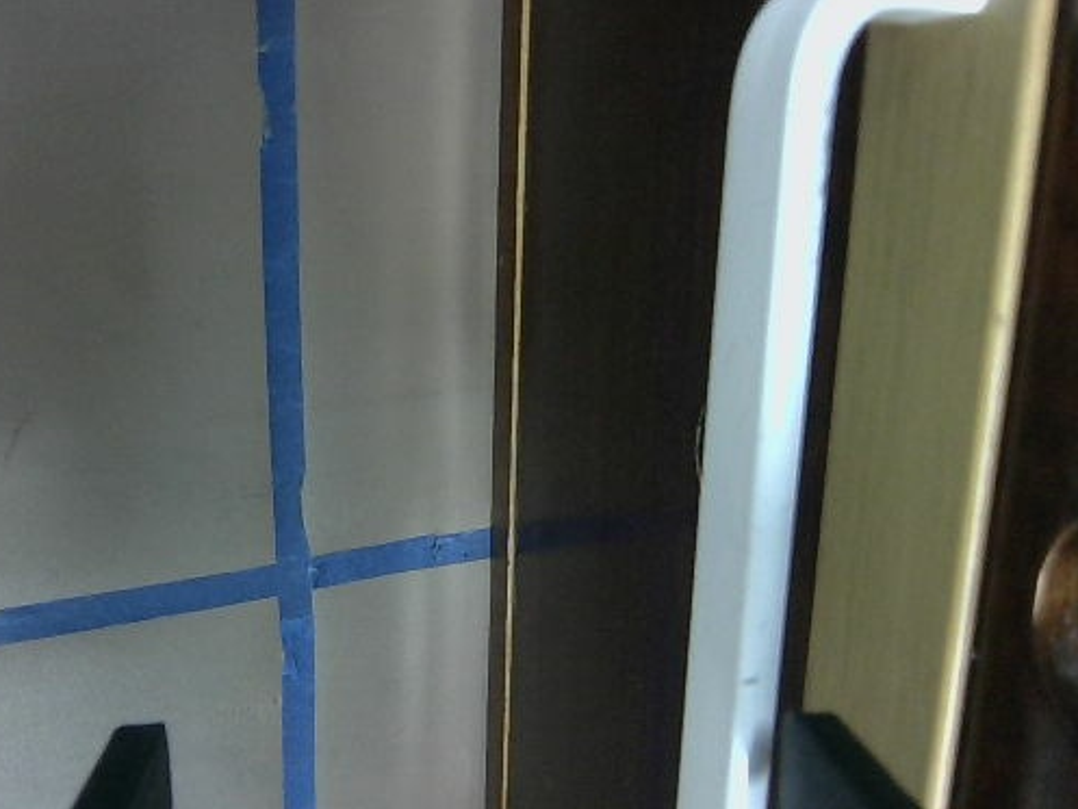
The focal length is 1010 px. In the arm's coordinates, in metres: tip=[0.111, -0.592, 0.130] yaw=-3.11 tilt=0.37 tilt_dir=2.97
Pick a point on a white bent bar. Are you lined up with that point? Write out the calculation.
White bent bar: pixel (755, 421)
Where the gripper would land: (268, 505)
Error right in the image ≈ 0.035 m
Error up in the image ≈ 0.053 m
Image right, in the arm's axes = (cos(yaw), sin(yaw)) = (cos(-3.11), sin(-3.11)) = (-1.000, -0.032)
Image up, in the arm's axes = (-sin(yaw), cos(yaw)) = (0.032, -1.000)
Move = error right × image right + error up × image up = 0.035 × (-1.000, -0.032) + 0.053 × (0.032, -1.000) = (-0.033, -0.054) m
Goal = tip + move = (0.111, -0.592) + (-0.033, -0.054) = (0.078, -0.646) m
Length of the move = √((-0.033)² + (-0.054)²) = 0.063 m
Lined up (within 0.02 m)? 0.063 ≥ 0.02, so no
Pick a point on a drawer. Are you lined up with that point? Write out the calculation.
Drawer: pixel (1037, 332)
Where the gripper would land: (268, 505)
Error right in the image ≈ 0.064 m
Error up in the image ≈ 0.066 m
Image right, in the arm's axes = (cos(yaw), sin(yaw)) = (cos(-3.11), sin(-3.11)) = (-1.000, -0.032)
Image up, in the arm's axes = (-sin(yaw), cos(yaw)) = (0.032, -1.000)
Move = error right × image right + error up × image up = 0.064 × (-1.000, -0.032) + 0.066 × (0.032, -1.000) = (-0.062, -0.068) m
Goal = tip + move = (0.111, -0.592) + (-0.062, -0.068) = (0.049, -0.660) m
Length of the move = √((-0.062)² + (-0.068)²) = 0.092 m
Lined up (within 0.02 m)? 0.092 ≥ 0.02, so no
